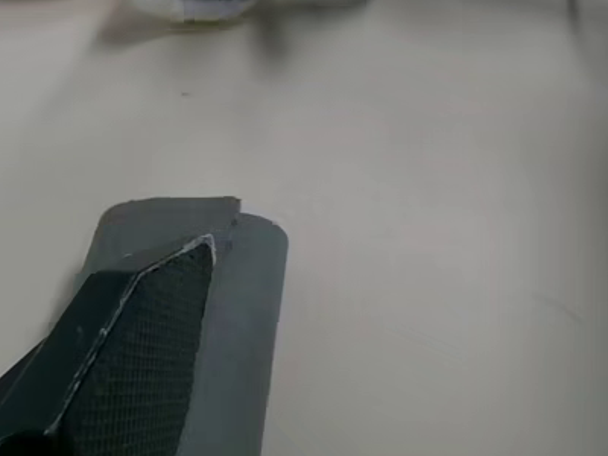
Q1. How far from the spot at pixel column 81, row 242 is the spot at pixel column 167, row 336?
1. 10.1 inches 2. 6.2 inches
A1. 2. 6.2 inches

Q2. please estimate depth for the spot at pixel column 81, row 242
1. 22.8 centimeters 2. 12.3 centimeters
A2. 1. 22.8 centimeters

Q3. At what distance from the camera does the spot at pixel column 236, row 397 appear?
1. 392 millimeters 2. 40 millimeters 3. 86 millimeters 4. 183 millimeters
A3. 4. 183 millimeters

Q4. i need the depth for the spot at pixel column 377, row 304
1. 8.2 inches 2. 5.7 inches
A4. 1. 8.2 inches

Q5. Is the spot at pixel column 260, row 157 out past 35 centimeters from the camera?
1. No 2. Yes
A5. 1. No

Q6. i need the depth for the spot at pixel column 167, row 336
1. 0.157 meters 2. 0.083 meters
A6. 2. 0.083 meters

